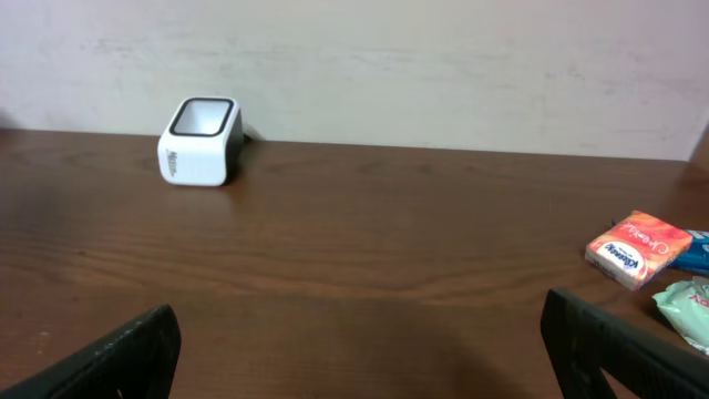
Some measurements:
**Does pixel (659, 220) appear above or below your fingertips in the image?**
above

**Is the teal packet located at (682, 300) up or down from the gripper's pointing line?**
down

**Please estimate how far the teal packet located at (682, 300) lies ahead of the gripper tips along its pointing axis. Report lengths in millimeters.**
156 mm

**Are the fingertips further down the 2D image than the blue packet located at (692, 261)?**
yes

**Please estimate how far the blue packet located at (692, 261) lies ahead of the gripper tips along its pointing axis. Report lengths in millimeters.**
232 mm

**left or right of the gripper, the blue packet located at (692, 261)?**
right

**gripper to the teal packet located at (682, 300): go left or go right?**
right

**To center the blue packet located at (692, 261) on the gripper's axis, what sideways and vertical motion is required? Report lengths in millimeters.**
344 mm to the right, 136 mm down

